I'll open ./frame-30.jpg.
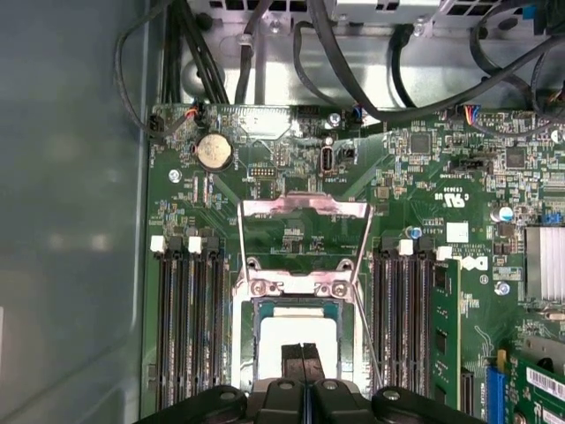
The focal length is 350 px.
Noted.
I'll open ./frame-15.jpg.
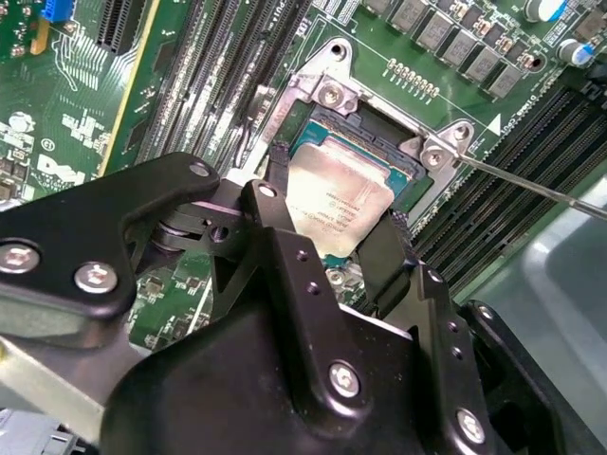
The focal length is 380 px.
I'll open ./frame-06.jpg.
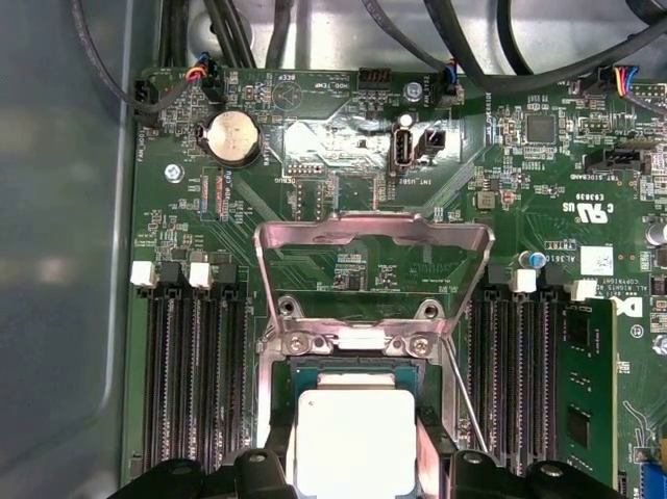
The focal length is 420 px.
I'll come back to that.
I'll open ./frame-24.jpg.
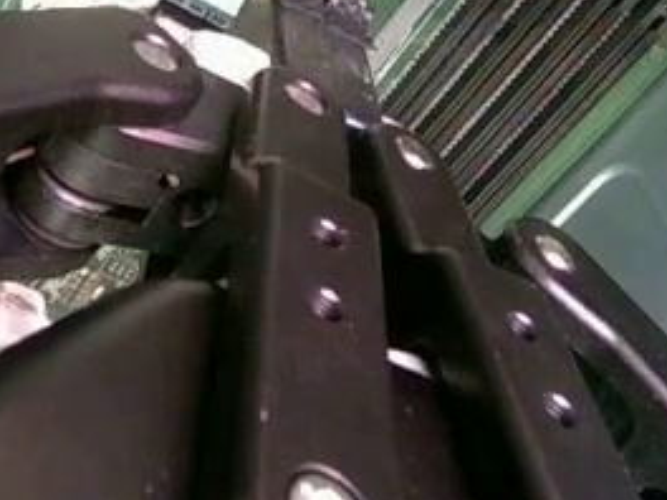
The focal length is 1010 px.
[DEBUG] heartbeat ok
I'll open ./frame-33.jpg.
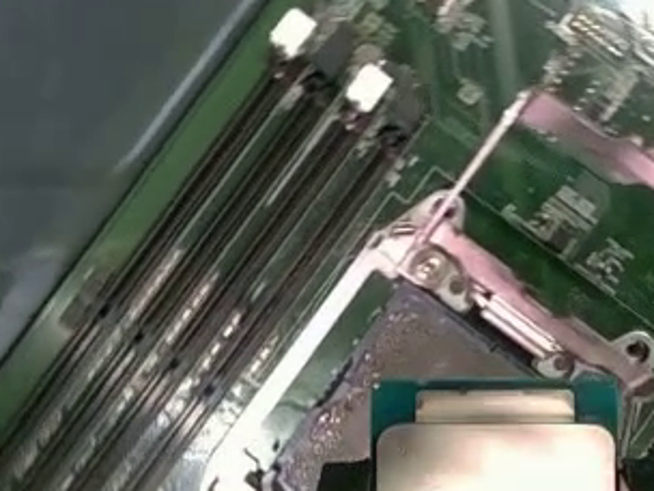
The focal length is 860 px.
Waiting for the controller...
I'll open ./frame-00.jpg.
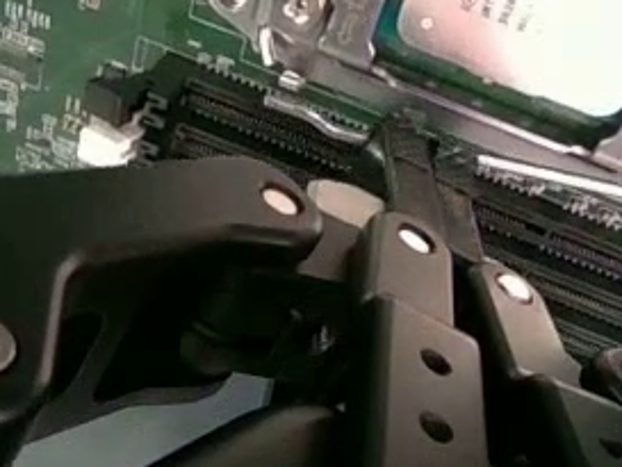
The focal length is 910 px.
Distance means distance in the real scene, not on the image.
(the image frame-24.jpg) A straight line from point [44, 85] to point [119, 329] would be 2.8 centimeters long.
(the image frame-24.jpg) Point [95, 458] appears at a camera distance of 6.8 centimeters.
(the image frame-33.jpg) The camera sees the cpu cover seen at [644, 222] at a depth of 19.3 centimeters.
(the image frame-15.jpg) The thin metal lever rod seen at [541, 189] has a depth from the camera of 10.7 centimeters.
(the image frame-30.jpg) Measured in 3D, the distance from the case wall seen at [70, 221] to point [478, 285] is 21.5 centimeters.
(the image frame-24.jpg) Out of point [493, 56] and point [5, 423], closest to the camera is point [5, 423].
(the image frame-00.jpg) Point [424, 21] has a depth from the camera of 14.1 centimeters.
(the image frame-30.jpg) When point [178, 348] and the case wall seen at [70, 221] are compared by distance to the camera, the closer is the case wall seen at [70, 221].
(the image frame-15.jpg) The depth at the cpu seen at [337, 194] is 14.5 centimeters.
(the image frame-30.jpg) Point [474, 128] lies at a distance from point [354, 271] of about 11.4 centimeters.
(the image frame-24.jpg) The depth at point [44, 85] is 9.3 centimeters.
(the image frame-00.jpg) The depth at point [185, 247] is 9.6 centimeters.
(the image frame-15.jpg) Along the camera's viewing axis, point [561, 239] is 16.2 centimeters out.
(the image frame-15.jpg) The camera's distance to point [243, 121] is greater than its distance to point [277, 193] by 2.9 centimeters.
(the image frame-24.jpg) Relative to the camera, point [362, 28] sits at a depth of 15.3 centimeters.
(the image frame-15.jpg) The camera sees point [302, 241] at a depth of 9.0 centimeters.
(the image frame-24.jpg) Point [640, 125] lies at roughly 22.0 centimeters from the camera.
